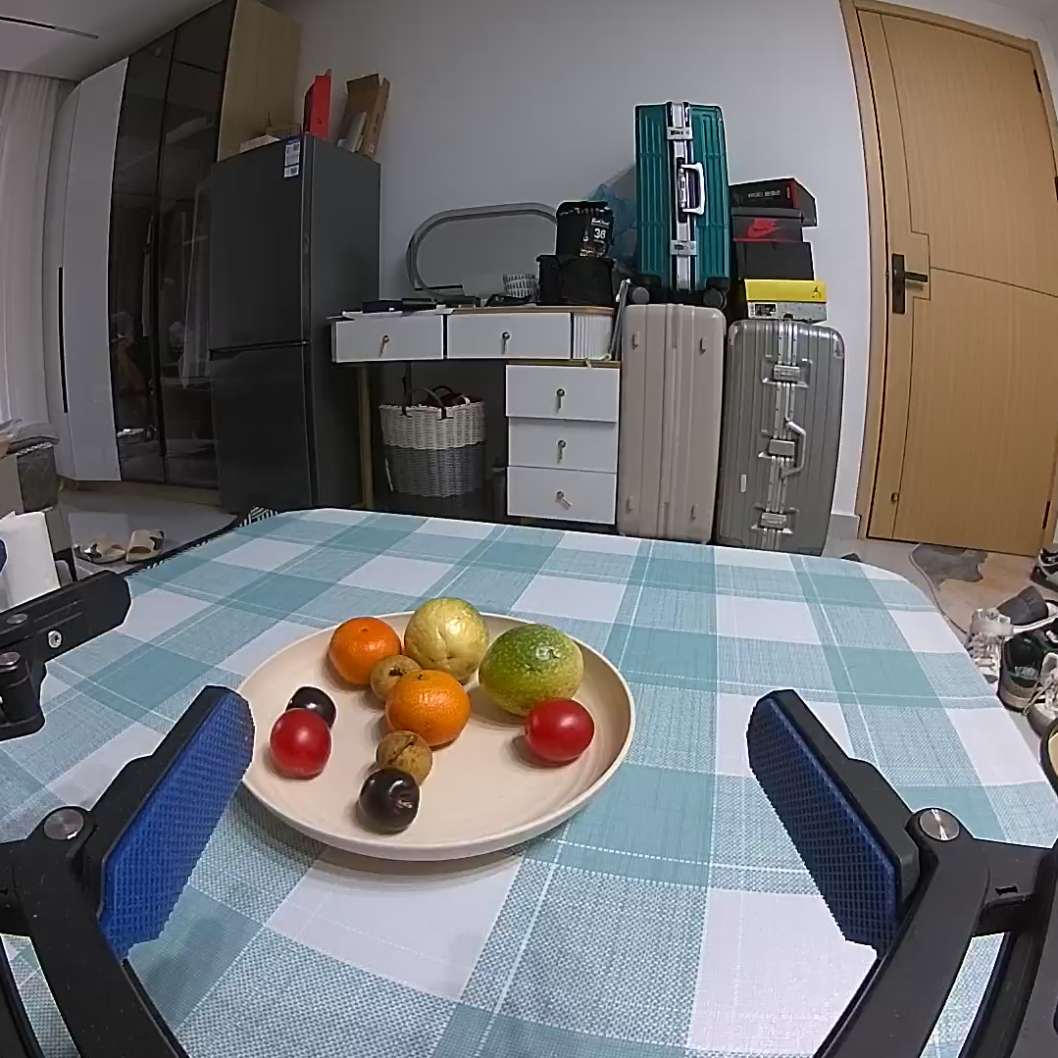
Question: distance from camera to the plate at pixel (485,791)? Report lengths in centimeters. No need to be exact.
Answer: It's about 26 cm away.

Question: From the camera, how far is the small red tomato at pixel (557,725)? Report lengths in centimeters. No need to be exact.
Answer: Estimated at 27 cm.

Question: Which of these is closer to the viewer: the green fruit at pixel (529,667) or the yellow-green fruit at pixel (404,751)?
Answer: The yellow-green fruit.

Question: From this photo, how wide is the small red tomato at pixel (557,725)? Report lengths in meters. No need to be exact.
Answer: Approximately 0.03 m.

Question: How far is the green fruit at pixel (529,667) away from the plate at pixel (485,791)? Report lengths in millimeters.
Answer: 67 mm or so.

